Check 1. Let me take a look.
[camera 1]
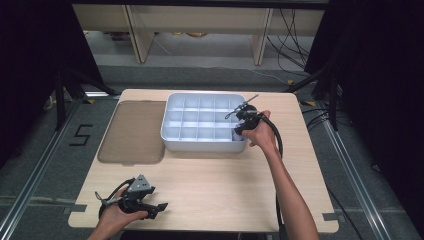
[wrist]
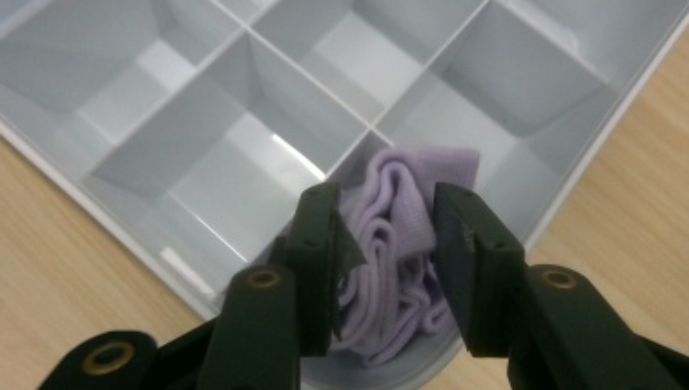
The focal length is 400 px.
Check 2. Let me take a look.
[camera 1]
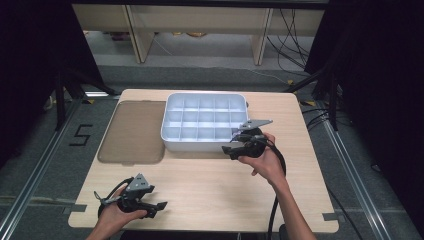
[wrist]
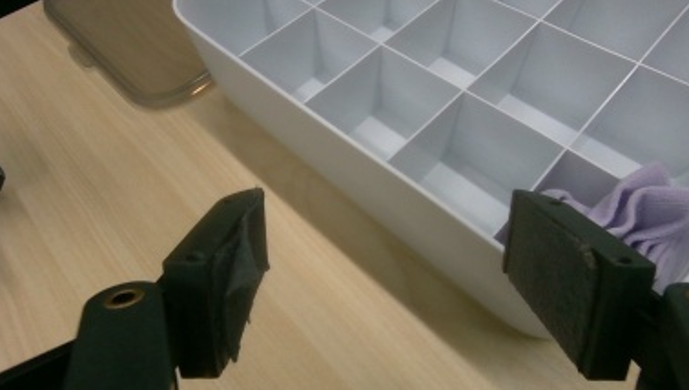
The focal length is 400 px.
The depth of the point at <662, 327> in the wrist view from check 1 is 191 millimeters.
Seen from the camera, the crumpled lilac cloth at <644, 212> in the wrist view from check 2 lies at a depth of 173 millimeters.
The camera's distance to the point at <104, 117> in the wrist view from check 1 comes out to 195 millimeters.
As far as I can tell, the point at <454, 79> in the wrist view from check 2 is 297 millimeters from the camera.
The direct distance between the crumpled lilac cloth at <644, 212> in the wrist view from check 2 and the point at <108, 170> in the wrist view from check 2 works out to 320 millimeters.
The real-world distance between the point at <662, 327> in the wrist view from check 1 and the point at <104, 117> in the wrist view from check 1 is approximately 292 millimeters.
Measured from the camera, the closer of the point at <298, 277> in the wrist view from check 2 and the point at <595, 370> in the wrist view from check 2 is the point at <595, 370> in the wrist view from check 2.
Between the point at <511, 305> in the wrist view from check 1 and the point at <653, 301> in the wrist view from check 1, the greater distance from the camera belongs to the point at <653, 301> in the wrist view from check 1.
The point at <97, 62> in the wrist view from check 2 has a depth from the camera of 334 millimeters.
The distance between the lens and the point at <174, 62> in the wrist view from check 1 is 203 millimeters.
